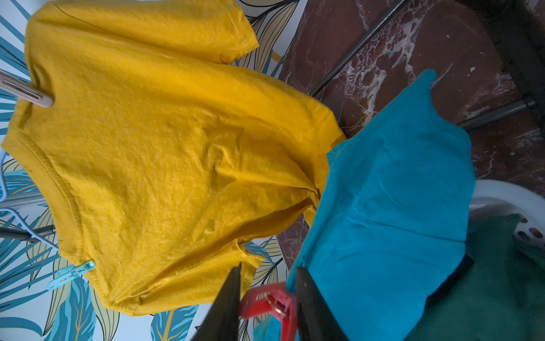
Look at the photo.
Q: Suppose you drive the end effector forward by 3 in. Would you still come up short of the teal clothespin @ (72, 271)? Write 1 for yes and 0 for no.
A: 1
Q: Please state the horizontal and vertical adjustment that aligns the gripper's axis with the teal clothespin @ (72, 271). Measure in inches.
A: The in-plane displacement from the gripper axis to the teal clothespin @ (72, 271) amounts to 11.2 in left and 6.4 in down.
